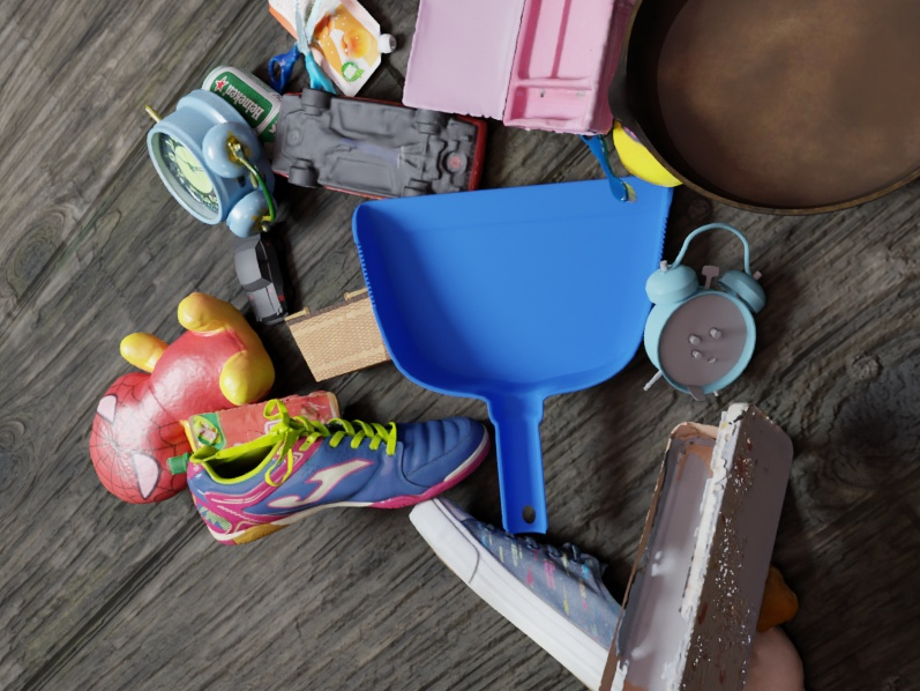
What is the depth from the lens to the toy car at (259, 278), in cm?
96.5
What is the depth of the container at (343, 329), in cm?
88.6
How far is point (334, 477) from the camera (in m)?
0.791
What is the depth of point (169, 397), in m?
0.929
